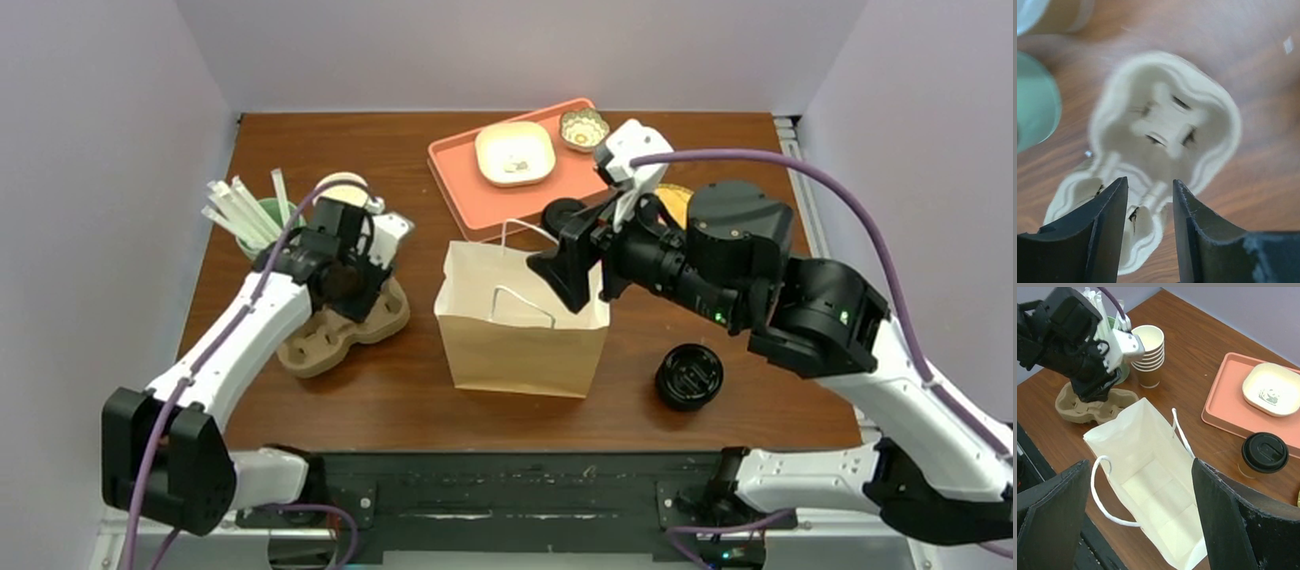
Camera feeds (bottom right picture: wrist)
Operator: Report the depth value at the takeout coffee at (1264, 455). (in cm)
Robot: Approximately 46.7 cm
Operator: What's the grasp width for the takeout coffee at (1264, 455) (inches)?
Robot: Approximately 3.6 in
